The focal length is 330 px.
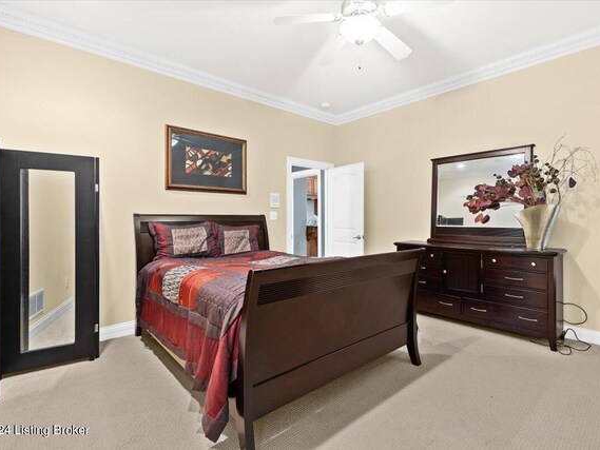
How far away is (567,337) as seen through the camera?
3.09 m

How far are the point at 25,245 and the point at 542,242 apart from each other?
14.1 ft

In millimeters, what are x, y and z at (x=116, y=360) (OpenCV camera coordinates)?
(-1490, 1107, 2733)

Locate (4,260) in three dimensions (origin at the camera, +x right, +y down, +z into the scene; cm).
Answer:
(-209, 25, 240)

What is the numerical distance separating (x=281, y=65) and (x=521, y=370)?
3.60 m

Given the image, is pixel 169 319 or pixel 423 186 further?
pixel 423 186

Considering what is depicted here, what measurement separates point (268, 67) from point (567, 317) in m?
3.98

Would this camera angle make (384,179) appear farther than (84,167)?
Yes

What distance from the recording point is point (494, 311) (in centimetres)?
317

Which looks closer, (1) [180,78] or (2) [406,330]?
(2) [406,330]

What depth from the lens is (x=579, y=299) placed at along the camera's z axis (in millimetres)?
3048

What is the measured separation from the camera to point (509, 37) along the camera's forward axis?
301 cm

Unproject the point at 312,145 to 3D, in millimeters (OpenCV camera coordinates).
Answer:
(200, -1219, 5086)

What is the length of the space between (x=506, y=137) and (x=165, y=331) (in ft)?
12.6

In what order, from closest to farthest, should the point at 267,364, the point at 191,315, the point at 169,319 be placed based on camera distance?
the point at 267,364
the point at 191,315
the point at 169,319

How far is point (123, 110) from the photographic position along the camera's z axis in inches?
132

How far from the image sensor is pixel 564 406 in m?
1.97

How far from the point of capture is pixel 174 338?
8.08ft

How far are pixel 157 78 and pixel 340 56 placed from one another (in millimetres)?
1941

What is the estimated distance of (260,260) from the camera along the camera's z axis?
3.26m

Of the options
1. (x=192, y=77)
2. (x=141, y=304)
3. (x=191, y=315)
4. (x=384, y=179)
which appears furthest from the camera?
(x=384, y=179)

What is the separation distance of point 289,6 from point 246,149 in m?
1.91

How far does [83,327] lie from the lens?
2.70 m
